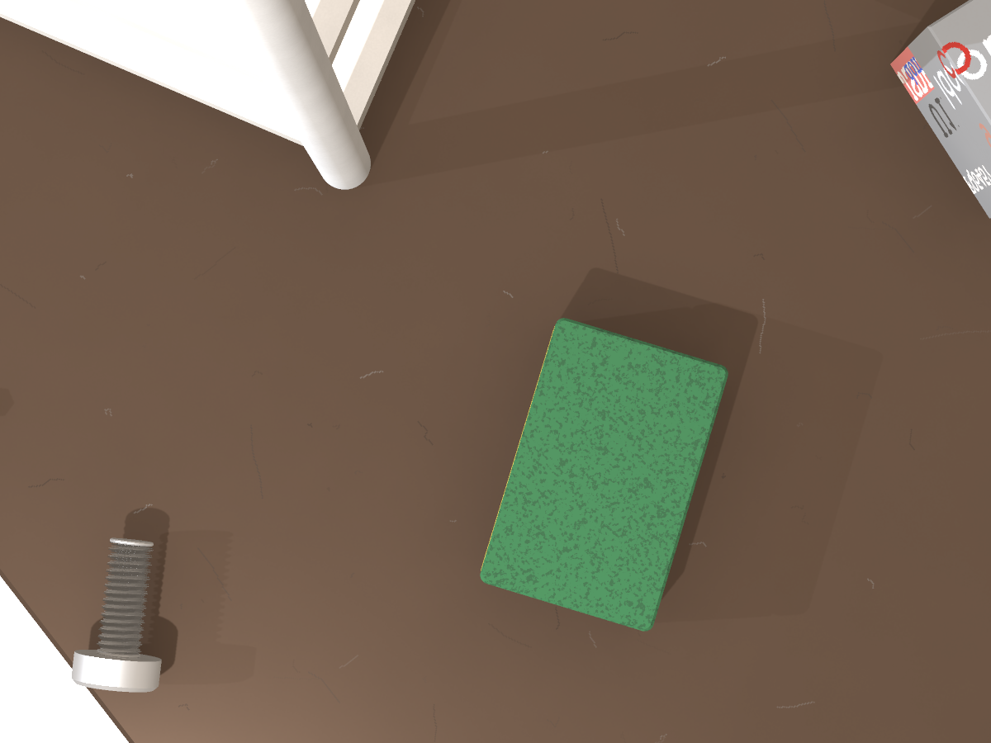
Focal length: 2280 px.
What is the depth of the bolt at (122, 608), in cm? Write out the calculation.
Real size ~ 5.3 cm
Edge pixels: (113, 690), (131, 539)
Size in pixels = sqrt((131 - 113)**2 + (690 - 539)**2) = 152 px
Distance from the camera = focal length * real size / size in pixels = 2280 * 5.3 / 152 = 79.5 cm
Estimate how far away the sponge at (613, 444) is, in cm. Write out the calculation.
Real size ~ 9.5 cm
Edge pixels: (564, 607), (644, 342)
Size in pixels = sqrt((644 - 564)**2 + (607 - 342)**2) = 277 px
Distance from the camera = focal length * real size / size in pixels = 2280 * 9.5 / 277 = 78.2 cm
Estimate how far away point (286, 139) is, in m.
0.823
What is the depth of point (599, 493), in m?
0.781
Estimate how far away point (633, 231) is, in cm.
82.2
